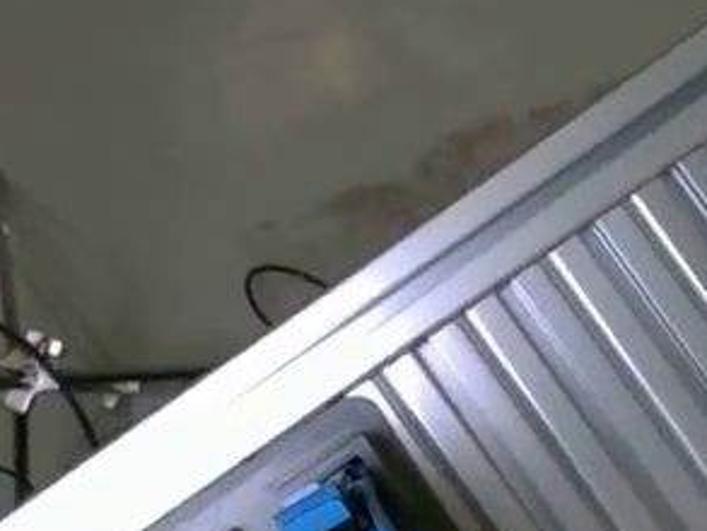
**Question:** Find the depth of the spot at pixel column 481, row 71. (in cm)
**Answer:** 127.8

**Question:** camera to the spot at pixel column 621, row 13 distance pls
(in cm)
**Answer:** 128.7

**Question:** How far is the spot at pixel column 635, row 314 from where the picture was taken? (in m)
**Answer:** 0.375

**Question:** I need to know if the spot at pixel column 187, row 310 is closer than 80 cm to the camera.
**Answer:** no

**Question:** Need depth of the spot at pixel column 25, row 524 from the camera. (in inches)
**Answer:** 14.3

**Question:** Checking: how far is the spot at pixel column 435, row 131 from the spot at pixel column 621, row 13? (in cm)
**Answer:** 28.8

